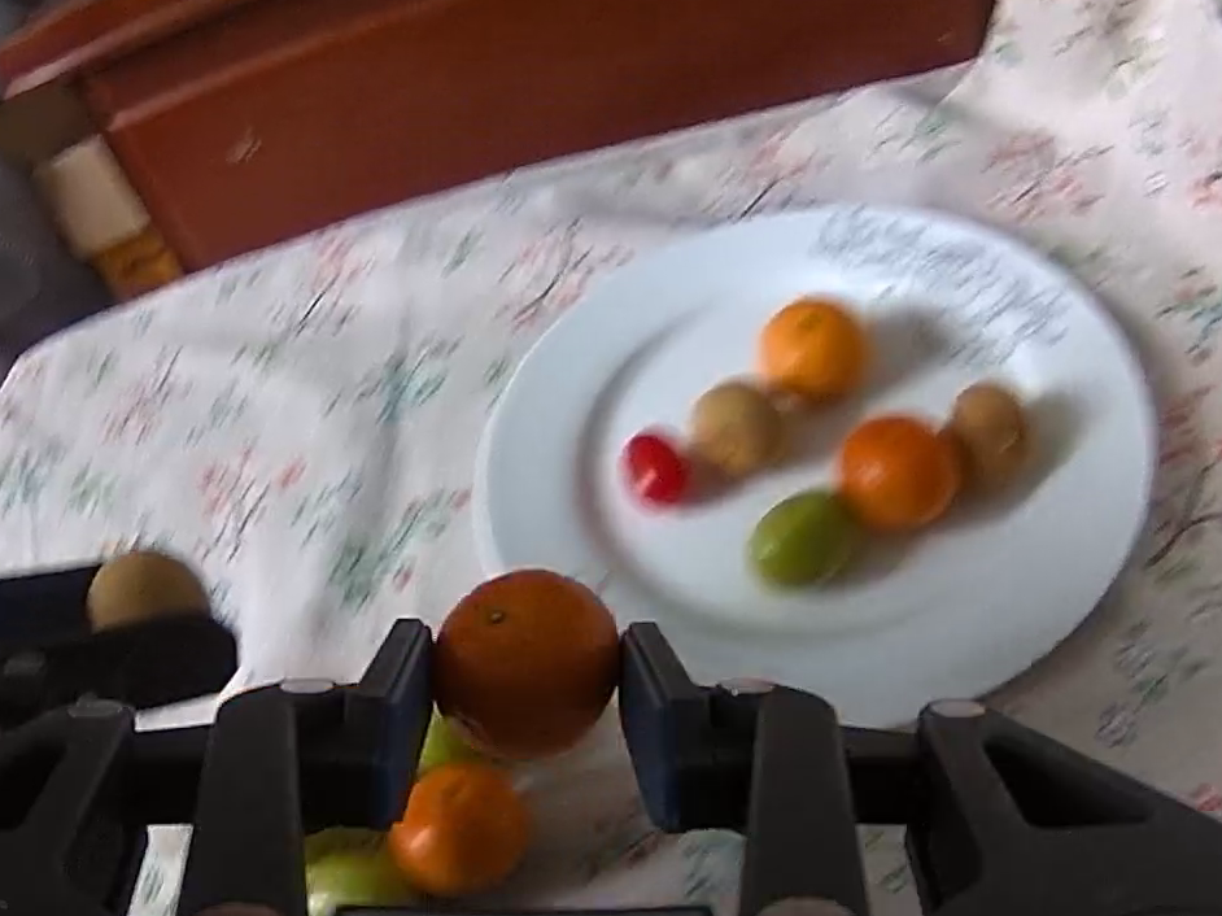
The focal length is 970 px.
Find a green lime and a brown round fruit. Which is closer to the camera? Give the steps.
Green lime: at (803, 542), depth ≈ 23.9 cm
Brown round fruit: at (529, 654), depth ≈ 13.6 cm
Compare the depths: 13.6 < 23.9
Closer to the camera: brown round fruit
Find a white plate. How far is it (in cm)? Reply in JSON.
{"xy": [947, 613], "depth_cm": 22.6}
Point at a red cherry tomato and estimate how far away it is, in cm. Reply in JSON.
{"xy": [659, 472], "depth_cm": 27.7}
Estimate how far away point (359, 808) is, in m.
0.09
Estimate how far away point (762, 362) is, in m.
0.29
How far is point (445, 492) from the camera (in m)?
0.33
